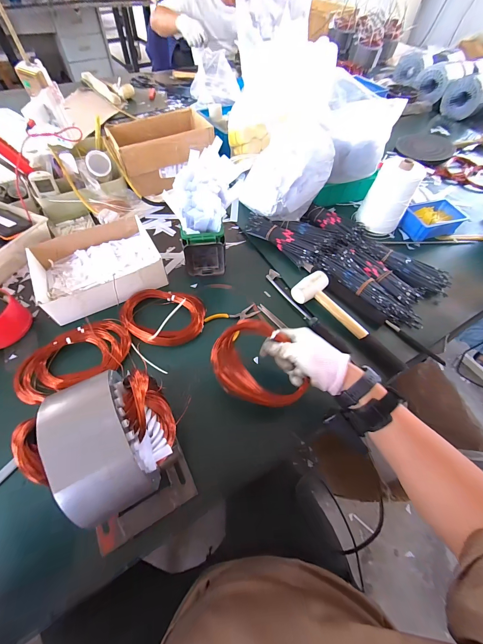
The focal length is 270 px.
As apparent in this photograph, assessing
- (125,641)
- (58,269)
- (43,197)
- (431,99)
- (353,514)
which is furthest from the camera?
(431,99)

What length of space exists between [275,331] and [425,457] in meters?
0.256

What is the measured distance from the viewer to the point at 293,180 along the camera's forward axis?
65.5cm

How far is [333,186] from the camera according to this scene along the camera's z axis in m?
0.776

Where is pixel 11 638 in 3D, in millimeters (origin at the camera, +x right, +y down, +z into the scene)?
(-277, 380, 324)

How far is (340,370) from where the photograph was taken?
0.378 metres

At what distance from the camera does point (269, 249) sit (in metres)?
0.689

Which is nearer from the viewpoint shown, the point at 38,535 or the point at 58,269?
the point at 38,535

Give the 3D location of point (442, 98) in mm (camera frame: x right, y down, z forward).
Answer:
(996, -1116, 1309)

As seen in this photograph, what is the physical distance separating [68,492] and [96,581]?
226 mm

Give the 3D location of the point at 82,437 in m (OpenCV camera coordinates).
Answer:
(-0.154, 0.111, 0.258)

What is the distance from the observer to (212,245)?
55.2 cm

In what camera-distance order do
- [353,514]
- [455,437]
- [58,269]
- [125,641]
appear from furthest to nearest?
[353,514], [455,437], [58,269], [125,641]

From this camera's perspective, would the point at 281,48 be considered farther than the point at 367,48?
No

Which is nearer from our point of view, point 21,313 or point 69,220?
point 21,313

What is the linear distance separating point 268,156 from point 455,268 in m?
0.600

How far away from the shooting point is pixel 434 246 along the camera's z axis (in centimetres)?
78.3

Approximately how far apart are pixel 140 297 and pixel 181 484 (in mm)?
362

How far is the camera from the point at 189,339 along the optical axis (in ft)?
1.777

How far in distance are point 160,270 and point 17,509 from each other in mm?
452

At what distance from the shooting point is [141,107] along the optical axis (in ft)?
3.868

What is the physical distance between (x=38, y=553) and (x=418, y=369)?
43.93 inches

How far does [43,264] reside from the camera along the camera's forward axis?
597 mm
